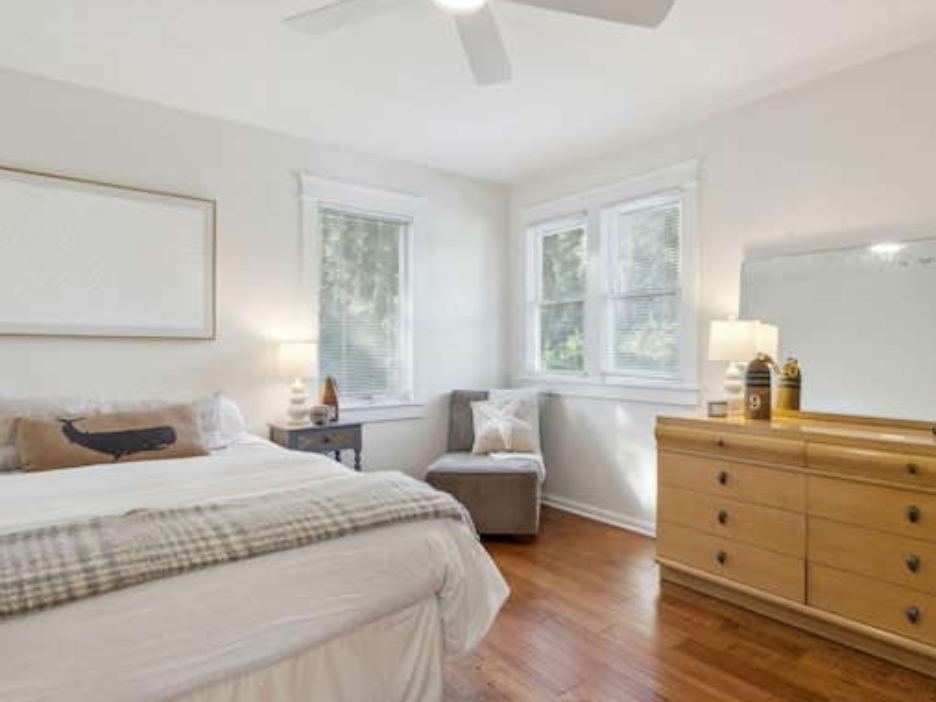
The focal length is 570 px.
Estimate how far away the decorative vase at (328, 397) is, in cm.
363.1
